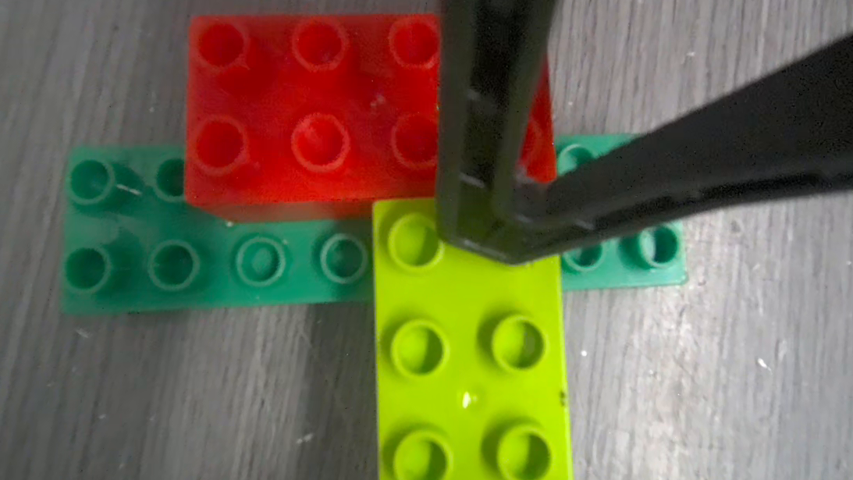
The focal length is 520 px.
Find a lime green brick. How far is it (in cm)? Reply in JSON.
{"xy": [471, 376], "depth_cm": 8.5}
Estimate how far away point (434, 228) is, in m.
0.09
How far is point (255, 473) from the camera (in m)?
0.12
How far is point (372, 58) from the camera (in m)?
0.10
